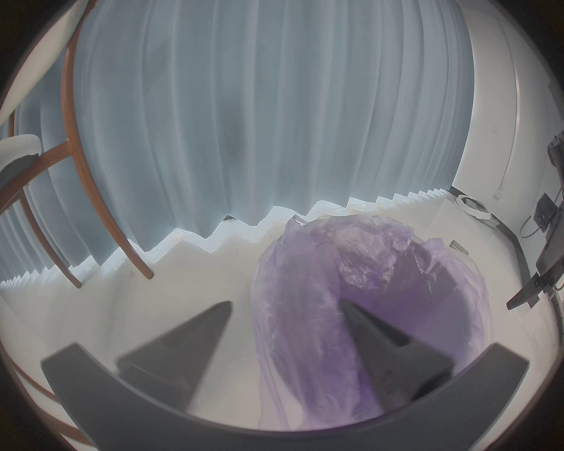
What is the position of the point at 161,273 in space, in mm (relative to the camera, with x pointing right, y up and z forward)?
(-357, -142, 363)

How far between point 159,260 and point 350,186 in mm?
764

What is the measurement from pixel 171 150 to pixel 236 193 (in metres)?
0.223

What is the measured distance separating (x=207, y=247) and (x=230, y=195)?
188mm

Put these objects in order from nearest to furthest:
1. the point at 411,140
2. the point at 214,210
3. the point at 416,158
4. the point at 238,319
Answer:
the point at 238,319
the point at 214,210
the point at 411,140
the point at 416,158

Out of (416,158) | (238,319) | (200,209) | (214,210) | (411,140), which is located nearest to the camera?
(238,319)

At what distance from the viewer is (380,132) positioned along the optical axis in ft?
1.682

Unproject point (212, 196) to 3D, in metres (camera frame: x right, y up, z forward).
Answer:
(-0.216, 0.090, 0.442)

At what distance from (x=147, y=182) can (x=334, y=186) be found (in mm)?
677

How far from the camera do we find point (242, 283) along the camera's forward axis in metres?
0.371

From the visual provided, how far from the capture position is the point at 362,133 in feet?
1.532

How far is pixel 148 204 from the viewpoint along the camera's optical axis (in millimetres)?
359

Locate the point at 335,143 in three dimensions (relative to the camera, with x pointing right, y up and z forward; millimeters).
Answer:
(204, 318, 520)

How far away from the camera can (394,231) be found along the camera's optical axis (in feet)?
0.556

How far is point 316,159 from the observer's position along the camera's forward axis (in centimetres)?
44.9

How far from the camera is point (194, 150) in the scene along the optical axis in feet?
1.064

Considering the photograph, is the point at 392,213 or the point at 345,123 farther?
the point at 392,213

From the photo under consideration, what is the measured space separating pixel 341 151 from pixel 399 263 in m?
0.506

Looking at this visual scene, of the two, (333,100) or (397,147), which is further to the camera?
(397,147)

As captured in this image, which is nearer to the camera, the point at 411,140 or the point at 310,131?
the point at 310,131

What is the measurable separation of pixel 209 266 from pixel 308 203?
0.396 metres

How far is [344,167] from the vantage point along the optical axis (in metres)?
0.563

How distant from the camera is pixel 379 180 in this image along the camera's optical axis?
649 millimetres
